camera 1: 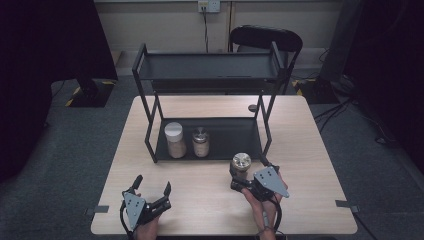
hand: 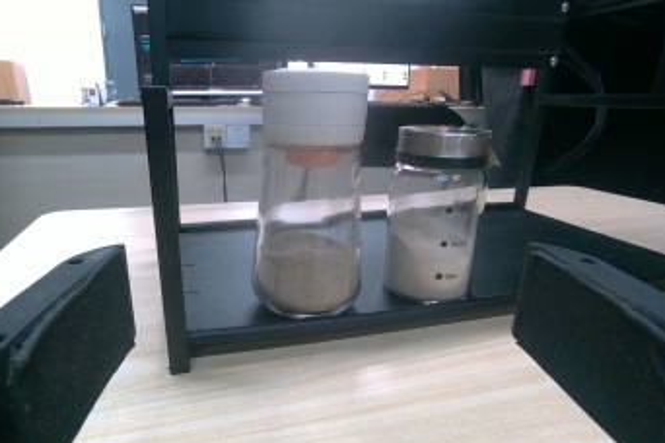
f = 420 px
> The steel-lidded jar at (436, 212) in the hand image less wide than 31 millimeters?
no
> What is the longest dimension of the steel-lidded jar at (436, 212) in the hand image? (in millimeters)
around 128 millimeters
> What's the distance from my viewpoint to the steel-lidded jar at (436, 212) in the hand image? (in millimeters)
around 296 millimeters
